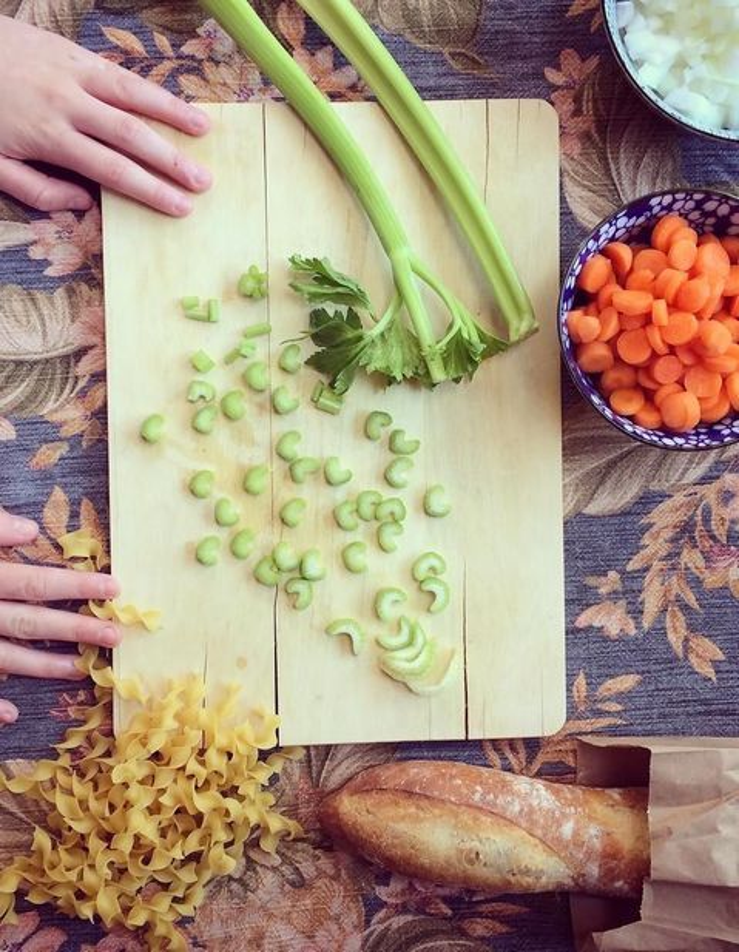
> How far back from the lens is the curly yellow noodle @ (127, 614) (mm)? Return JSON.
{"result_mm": 930}
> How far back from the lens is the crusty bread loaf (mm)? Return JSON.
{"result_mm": 904}
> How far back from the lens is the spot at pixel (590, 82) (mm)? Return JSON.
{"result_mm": 956}
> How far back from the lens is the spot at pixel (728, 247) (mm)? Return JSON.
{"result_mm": 912}
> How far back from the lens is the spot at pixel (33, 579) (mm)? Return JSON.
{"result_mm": 929}
